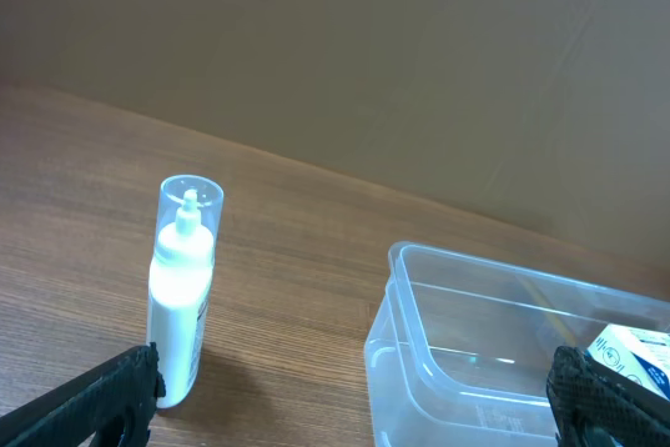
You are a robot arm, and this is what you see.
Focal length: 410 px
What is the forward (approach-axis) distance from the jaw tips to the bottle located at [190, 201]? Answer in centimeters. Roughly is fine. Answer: That'd be 11 cm.
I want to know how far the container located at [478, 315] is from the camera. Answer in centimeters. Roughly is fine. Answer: Depth: 34 cm.
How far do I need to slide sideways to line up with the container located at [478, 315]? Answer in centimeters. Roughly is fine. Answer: Something like 10 cm to the right.
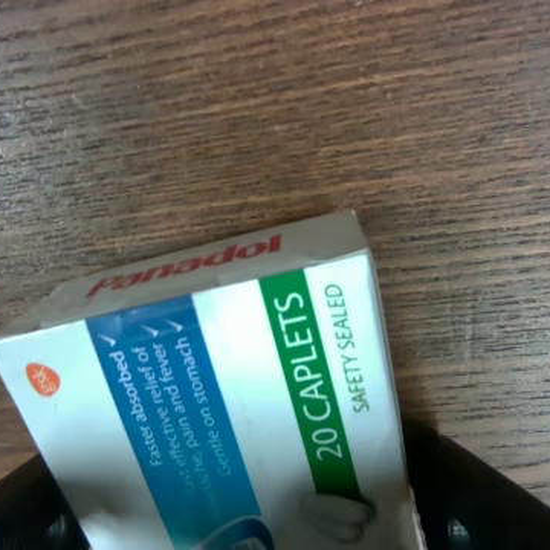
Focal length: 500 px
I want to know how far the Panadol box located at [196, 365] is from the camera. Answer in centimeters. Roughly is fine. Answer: Depth: 7 cm.
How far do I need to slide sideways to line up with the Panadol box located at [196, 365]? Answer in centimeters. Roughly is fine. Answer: Something like 1 cm to the left.
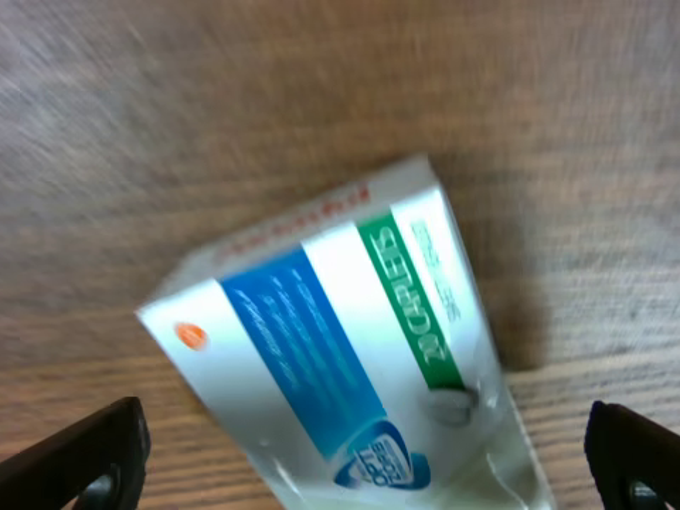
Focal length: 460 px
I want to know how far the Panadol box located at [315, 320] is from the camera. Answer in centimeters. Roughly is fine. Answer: Depth: 7 cm.
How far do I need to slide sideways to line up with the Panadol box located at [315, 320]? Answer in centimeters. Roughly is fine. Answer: Something like 1 cm to the left.
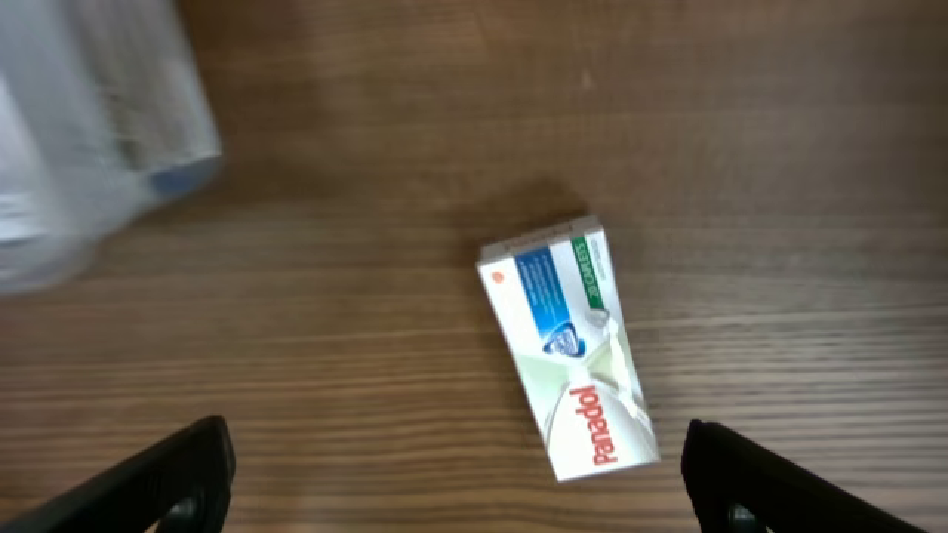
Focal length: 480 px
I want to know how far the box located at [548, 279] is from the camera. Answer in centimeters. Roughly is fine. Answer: Depth: 19 cm.
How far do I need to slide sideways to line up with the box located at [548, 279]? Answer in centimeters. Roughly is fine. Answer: Something like 3 cm to the right.
